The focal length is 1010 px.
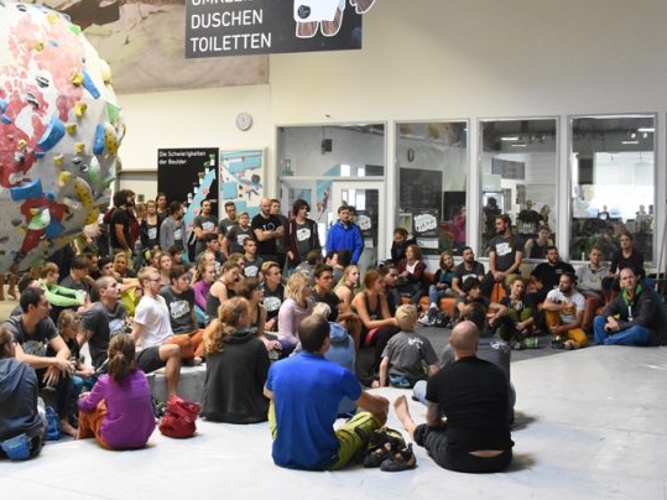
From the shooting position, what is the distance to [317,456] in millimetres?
6338

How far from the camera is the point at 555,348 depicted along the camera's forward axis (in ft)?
39.5

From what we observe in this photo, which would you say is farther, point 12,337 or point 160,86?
point 160,86

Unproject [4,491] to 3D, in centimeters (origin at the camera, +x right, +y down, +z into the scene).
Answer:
(-188, 138, 566)

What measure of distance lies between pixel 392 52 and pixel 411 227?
295 cm

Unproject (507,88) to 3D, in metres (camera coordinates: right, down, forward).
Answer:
(2.74, -2.56, 16.15)

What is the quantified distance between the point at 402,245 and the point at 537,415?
6975 mm

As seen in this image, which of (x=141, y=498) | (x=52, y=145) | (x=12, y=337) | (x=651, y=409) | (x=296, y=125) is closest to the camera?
(x=141, y=498)

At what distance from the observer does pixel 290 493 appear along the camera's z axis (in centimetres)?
586

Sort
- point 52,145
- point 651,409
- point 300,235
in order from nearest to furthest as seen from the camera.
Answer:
point 651,409
point 52,145
point 300,235

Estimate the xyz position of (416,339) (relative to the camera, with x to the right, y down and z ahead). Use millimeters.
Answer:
(742, 810, 9314)

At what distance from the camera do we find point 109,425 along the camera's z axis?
22.2 feet

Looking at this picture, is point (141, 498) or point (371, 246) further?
point (371, 246)

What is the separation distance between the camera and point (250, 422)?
776 cm

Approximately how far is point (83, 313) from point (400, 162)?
9.48 meters

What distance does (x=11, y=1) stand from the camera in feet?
34.8

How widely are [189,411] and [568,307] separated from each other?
6.71 meters

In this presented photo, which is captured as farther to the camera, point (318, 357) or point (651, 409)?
point (651, 409)

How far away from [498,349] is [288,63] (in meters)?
11.0

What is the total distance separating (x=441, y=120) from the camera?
1668 centimetres

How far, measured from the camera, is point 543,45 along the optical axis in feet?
52.1

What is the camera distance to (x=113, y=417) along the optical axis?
22.2ft

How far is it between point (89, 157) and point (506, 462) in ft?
19.8
